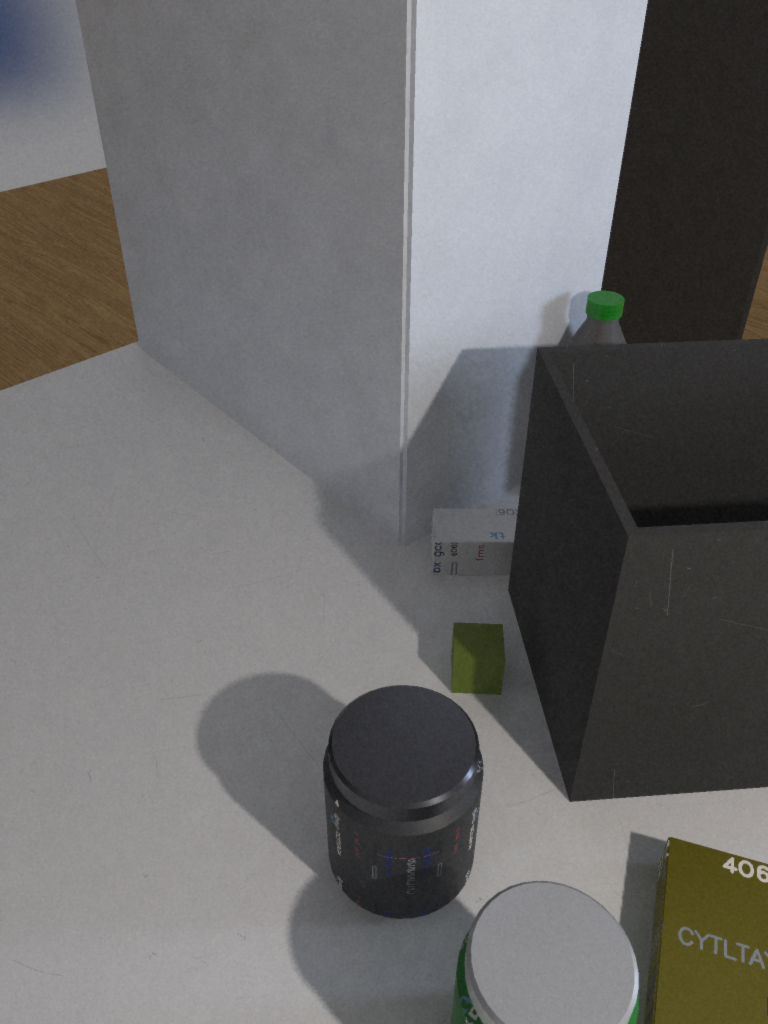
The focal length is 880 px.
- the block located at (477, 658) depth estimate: 613 mm
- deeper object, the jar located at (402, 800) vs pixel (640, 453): pixel (640, 453)
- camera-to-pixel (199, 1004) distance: 465 mm
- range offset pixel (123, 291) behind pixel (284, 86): 2816 mm
